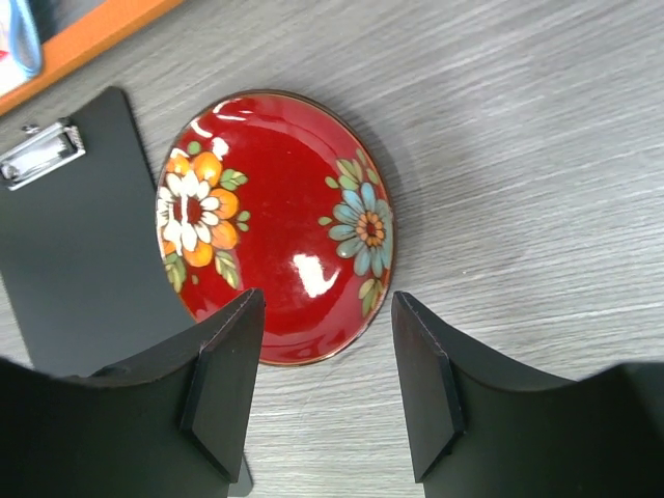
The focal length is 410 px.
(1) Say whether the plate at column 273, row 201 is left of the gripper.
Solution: Yep.
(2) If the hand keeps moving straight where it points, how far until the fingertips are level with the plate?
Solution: ~3.0 inches.
